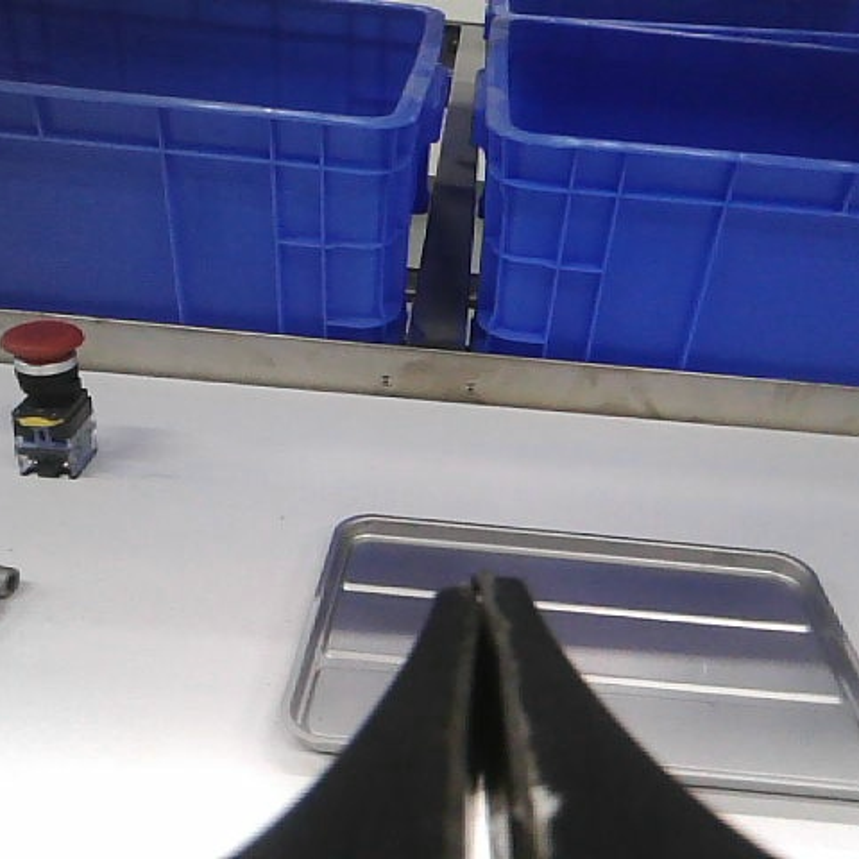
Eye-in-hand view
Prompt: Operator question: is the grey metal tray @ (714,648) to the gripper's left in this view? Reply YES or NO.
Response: NO

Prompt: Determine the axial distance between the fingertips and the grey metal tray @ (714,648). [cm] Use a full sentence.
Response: The grey metal tray @ (714,648) lies ahead of the gripper tips, along the gripper axis, by 23.3 cm.

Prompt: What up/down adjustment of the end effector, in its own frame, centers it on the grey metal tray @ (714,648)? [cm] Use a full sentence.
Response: The TCP, moving up or down in the end effector's frame to center on the grey metal tray @ (714,648), needs to go 16.6 cm down.

